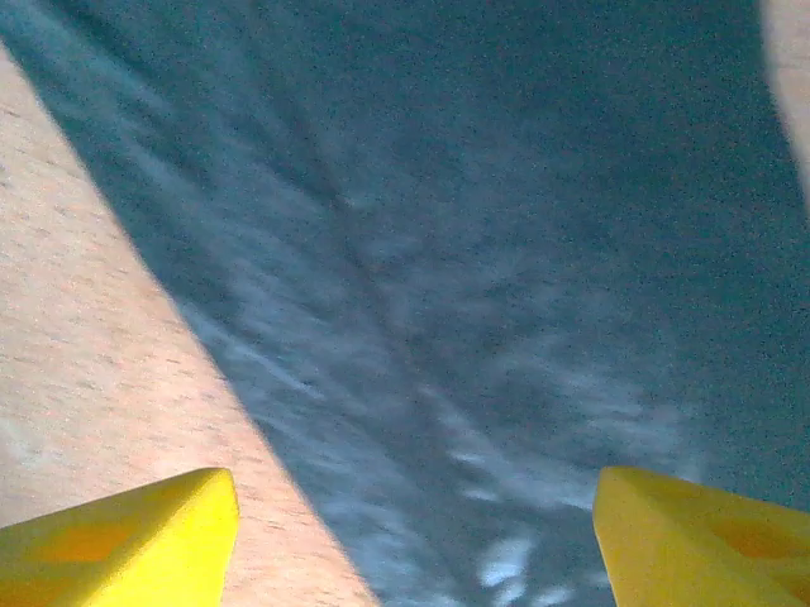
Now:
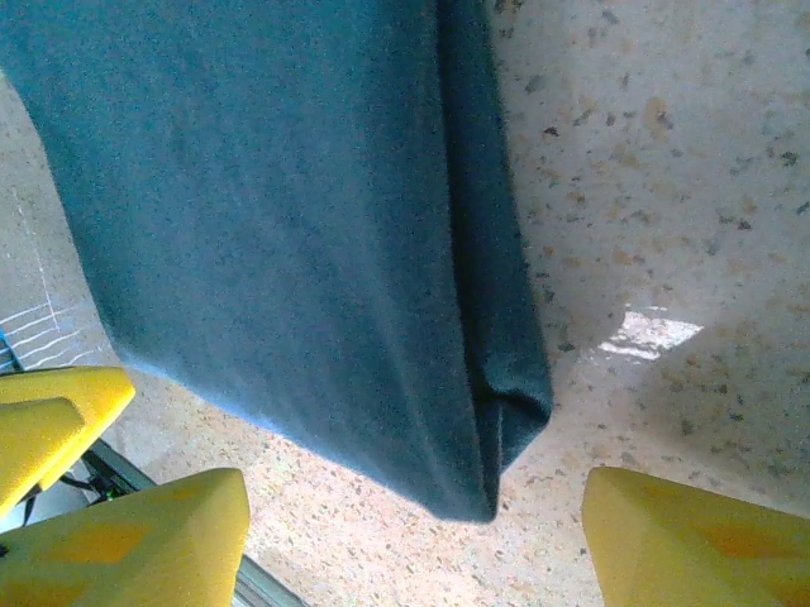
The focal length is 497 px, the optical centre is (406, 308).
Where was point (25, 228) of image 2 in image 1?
out of view
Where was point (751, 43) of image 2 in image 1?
out of view
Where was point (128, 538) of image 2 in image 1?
on the gripper
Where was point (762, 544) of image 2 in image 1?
on the gripper
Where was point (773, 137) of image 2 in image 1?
out of view
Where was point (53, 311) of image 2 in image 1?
out of view
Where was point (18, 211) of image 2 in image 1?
out of view
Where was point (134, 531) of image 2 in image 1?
on the gripper
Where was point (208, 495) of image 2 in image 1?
on the gripper
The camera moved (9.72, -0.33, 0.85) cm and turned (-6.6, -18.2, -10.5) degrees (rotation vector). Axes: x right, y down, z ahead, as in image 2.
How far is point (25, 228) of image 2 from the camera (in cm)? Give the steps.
Match in image 1: out of view, so can't triangulate
Estimated depth ~ 30.5 cm
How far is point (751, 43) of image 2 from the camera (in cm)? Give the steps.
Match in image 1: out of view, so can't triangulate
Estimated depth ~ 6.2 cm
